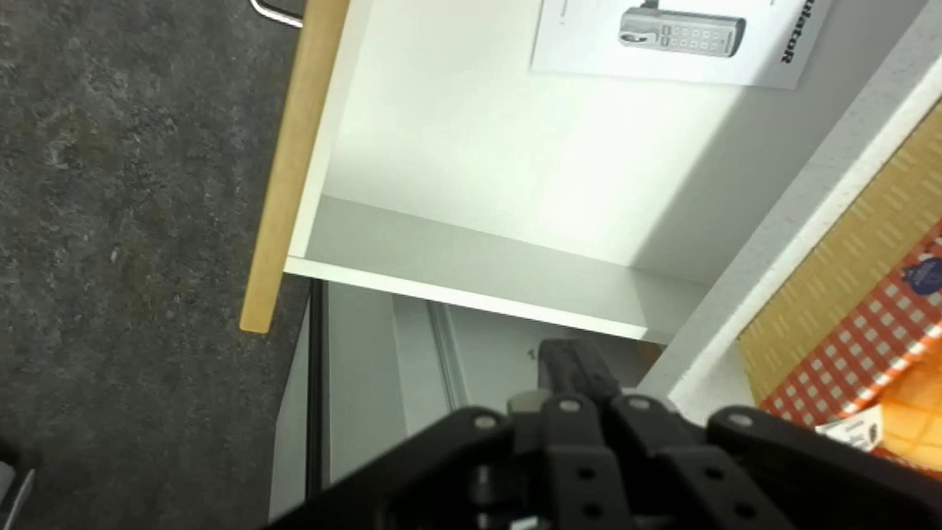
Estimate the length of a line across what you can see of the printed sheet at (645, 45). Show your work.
Real size ~ 21.0 cm
Edge pixels: (534, 45), (814, 45)
Apparent size = 814 - 534 = 280 px
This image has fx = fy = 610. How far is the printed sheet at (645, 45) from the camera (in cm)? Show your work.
Depth = focal length * real size / apparent size = 610 * 21.0 / 280 = 45.8 cm
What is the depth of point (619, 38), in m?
0.425
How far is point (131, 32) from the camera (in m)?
1.048
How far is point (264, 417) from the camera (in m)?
1.682
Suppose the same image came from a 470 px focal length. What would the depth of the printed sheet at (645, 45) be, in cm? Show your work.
Depth = focal length * real size / apparent size = 470 * 21.0 / 280 = 35.2 cm
